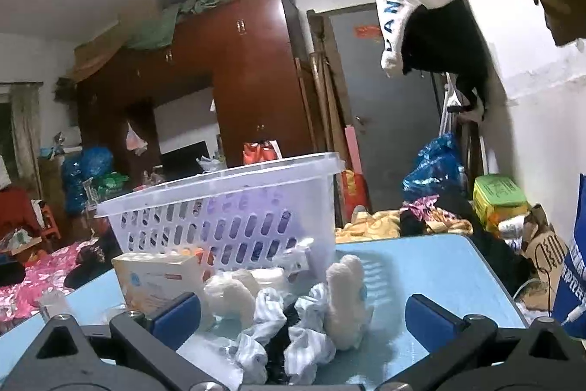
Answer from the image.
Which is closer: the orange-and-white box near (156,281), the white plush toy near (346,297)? The white plush toy
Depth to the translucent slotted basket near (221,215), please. ~0.302 metres
